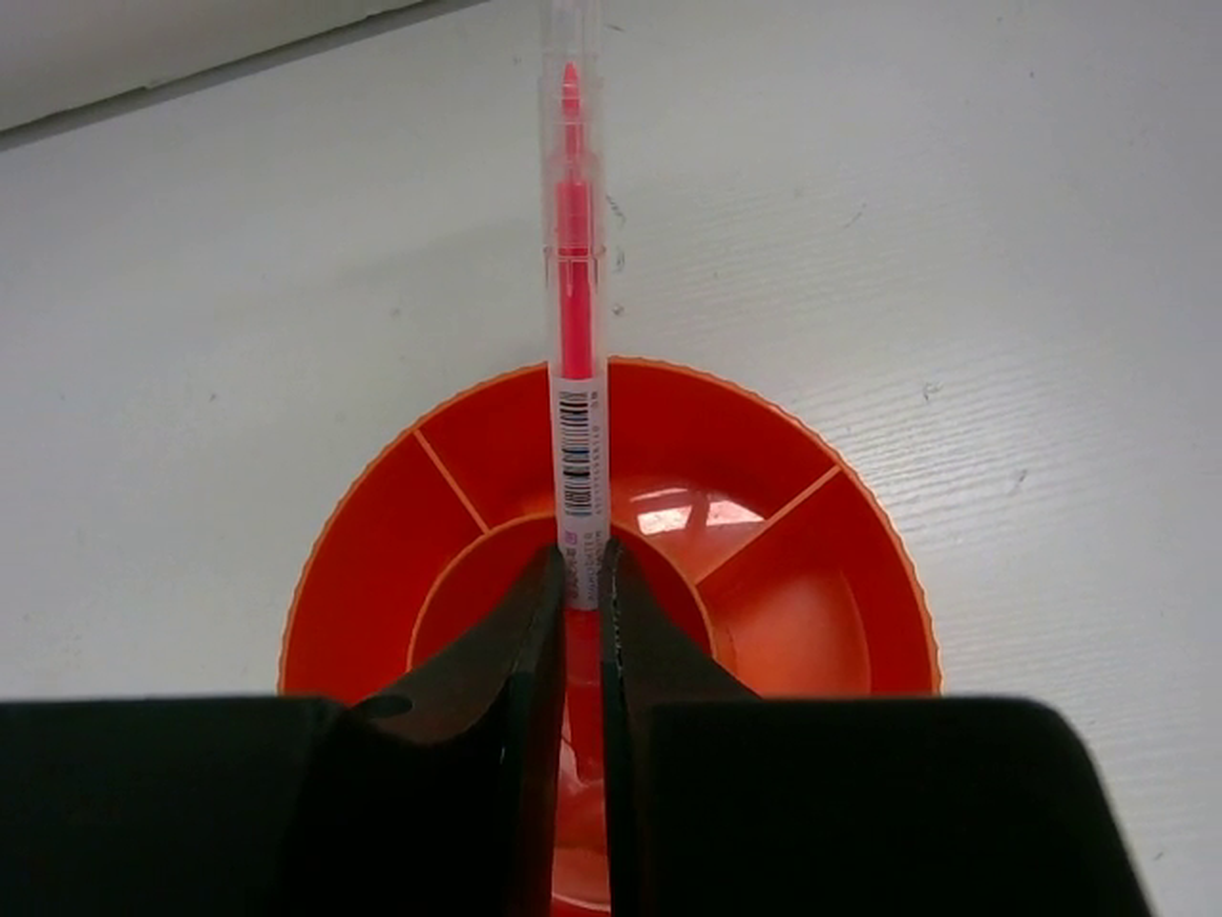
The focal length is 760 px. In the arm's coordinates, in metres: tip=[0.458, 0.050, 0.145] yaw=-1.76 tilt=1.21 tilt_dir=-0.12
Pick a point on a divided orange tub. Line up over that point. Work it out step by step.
Divided orange tub: pixel (365, 554)
Spot straight below the gripper: (588, 561)
Gap right in the image ≈ -0.065 m
Gap up in the image ≈ 0.010 m
Image right, in the arm's axes = (cos(yaw), sin(yaw)) = (cos(-1.76), sin(-1.76)) = (-0.188, -0.982)
Image up, in the arm's axes = (-sin(yaw), cos(yaw)) = (0.982, -0.188)
Move = gap right × image right + gap up × image up = -0.065 × (-0.188, -0.982) + 0.010 × (0.982, -0.188) = (0.022, 0.062) m
New position = tip + move = (0.458, 0.050) + (0.022, 0.062) = (0.480, 0.112) m
Distance to move = √(0.022² + 0.062²) = 0.066 m
Lined up before the move (within 0.02 m)? 0.066 ≥ 0.02, so no
